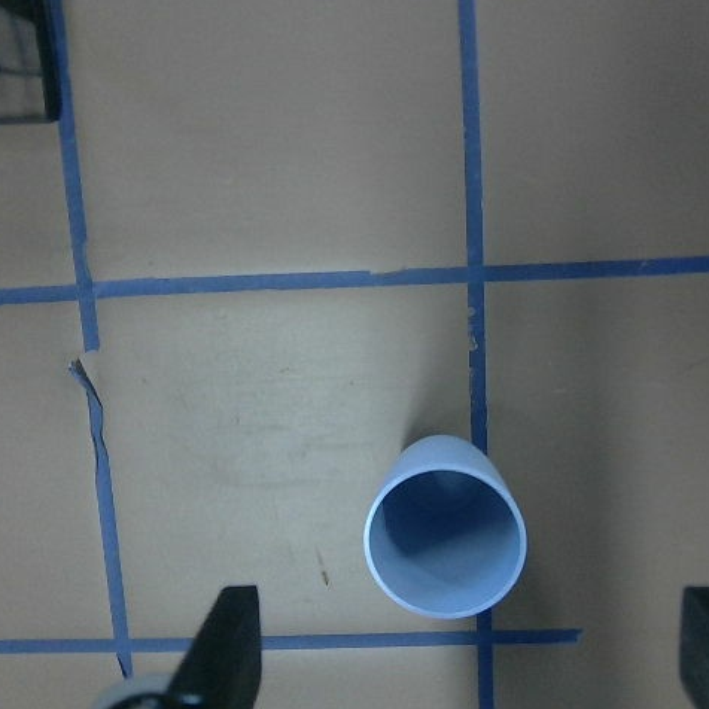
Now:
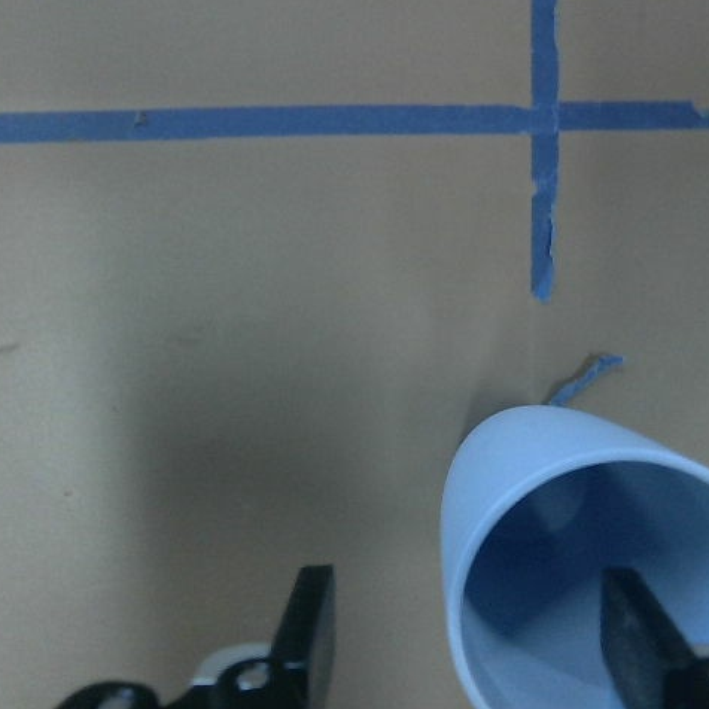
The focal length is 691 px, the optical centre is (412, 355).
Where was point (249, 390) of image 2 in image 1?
[692, 413]
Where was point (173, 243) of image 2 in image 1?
[656, 330]
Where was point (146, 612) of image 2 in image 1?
[622, 540]
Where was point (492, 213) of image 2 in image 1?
out of view
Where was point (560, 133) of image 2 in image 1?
out of view
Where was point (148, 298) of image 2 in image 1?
[639, 361]
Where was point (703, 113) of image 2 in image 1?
out of view
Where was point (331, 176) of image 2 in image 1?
out of view
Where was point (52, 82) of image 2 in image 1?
[598, 243]
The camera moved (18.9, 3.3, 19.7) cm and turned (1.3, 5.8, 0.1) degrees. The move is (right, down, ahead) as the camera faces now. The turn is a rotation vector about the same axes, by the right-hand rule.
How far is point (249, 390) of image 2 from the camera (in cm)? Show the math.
Match in image 1: (692, 413)
Lens distortion: small
Without the rotation = (692, 413) rotated by (-1.3, -5.8, -0.1) degrees = (614, 426)
Disparity in x = 614 - 249 = 365 px
Pixels from centre = 614 - 412 = 202 px
Depth = (focal length * move right - pixels from centre * move ahead) / disparity = (691 * 18.9 - 202 * 19.7) / 365 = (13059.9 - 3979.4) / 365 = 9080.5 / 365 = 24.9 cm
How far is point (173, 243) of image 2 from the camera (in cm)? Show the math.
Match in image 1: (656, 330)
Lens distortion: small
Without the rotation = (656, 330) rotated by (-1.3, -5.8, -0.1) degrees = (580, 346)
Disparity in x = 580 - 173 = 407 px
Pixels from centre = 580 - 412 = 168 px
Depth = (focal length * move right - pixels from centre * move ahead) / disparity = (691 * 18.9 - 168 * 19.7) / 407 = (13059.9 - 3309.6) / 407 = 9750.3 / 407 = 24.0 cm
